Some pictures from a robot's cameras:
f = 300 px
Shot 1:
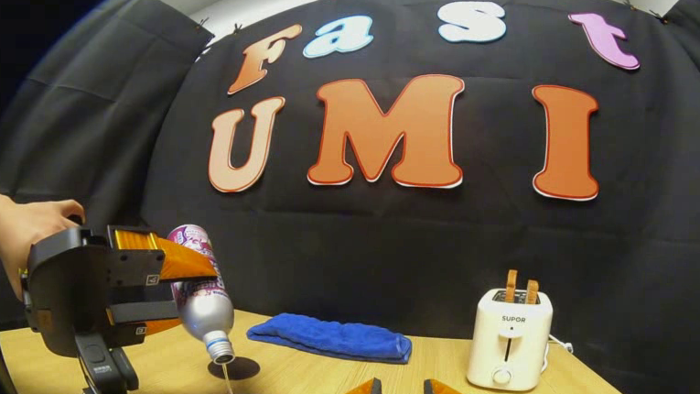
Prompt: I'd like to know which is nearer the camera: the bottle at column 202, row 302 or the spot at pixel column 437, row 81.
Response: The bottle at column 202, row 302

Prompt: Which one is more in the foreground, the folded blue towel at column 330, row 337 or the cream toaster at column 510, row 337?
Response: The cream toaster

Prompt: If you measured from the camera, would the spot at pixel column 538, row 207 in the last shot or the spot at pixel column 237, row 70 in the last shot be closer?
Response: The spot at pixel column 538, row 207 in the last shot

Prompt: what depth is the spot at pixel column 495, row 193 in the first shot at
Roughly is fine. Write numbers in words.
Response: Fifty-five centimetres

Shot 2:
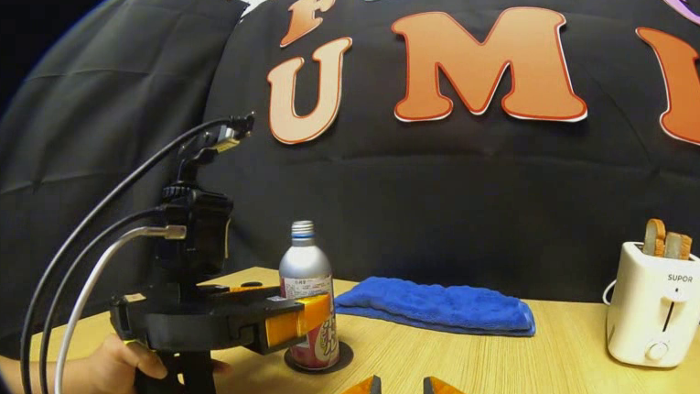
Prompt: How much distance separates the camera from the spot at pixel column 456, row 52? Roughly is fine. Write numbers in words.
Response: Fifty-two centimetres

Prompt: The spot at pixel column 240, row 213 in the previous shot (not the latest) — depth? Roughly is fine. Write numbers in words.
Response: Eighty-three centimetres

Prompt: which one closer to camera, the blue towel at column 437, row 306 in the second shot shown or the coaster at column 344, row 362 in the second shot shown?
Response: The coaster

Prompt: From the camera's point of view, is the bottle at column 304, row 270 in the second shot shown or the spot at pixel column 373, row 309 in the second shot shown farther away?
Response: The spot at pixel column 373, row 309 in the second shot shown

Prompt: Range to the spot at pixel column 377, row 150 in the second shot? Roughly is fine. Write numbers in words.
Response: Sixty-four centimetres

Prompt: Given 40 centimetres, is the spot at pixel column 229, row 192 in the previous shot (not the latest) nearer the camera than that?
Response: No

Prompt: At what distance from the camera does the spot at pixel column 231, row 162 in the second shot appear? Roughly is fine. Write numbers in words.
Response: Ninety-eight centimetres

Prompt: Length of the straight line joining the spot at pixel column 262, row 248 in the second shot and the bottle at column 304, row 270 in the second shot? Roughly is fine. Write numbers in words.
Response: Sixty centimetres

